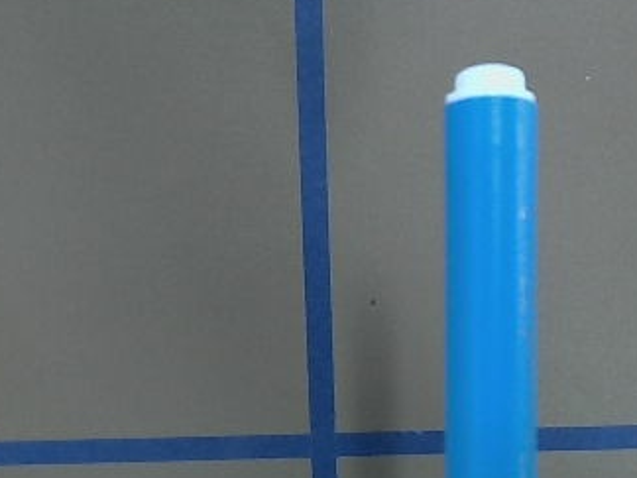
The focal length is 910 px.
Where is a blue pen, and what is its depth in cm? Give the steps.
Position in the image: (488, 115)
Edges: (447, 395), (535, 395)
Apparent size = 535 − 447 = 88 px
Real size ≈ 1.3 cm
Depth = focal length × real size / apparent size = 910 × 1.3 / 88 = 13.4 cm
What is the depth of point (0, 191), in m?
0.339
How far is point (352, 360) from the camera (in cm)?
35.2
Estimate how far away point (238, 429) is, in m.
0.356
